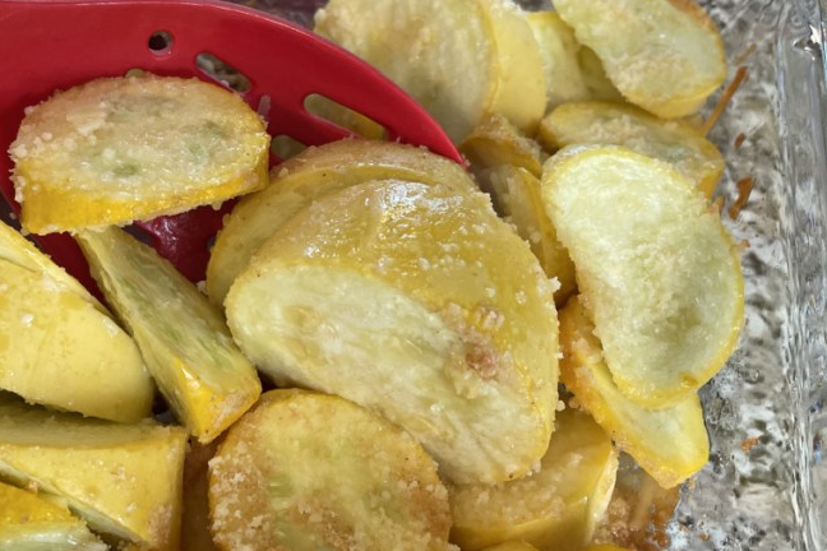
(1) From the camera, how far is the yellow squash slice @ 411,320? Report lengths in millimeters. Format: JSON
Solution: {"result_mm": 266}
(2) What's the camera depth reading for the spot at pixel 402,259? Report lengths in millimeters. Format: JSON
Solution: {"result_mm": 263}
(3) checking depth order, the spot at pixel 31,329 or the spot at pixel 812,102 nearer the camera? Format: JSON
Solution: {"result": "spot at pixel 31,329"}
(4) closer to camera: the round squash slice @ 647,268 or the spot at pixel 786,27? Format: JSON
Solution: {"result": "round squash slice @ 647,268"}
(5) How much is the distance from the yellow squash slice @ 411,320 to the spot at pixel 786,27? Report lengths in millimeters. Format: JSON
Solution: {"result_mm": 138}
